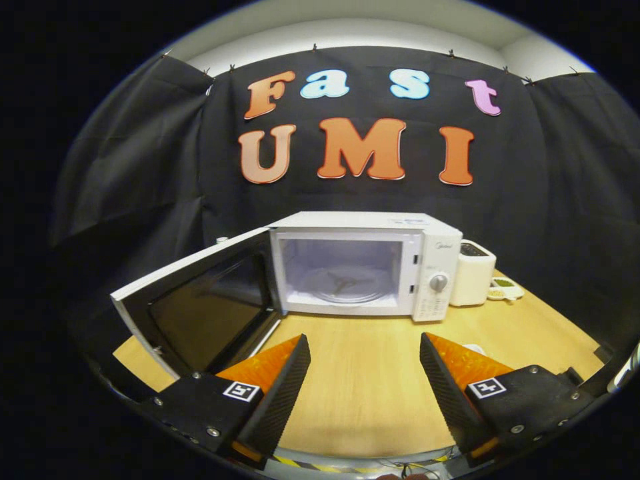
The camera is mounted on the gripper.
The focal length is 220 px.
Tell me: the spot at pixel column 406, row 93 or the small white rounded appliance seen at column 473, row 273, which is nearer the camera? the small white rounded appliance seen at column 473, row 273
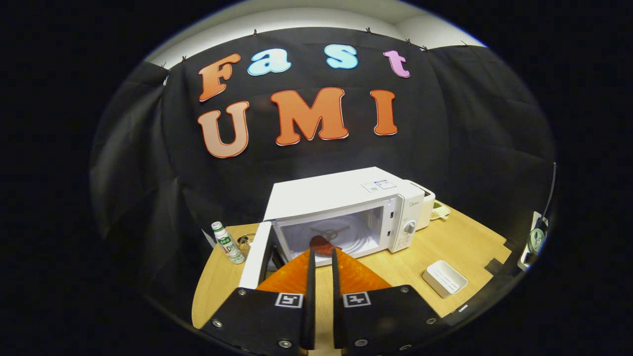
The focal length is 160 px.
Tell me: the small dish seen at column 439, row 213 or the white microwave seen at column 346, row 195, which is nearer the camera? the white microwave
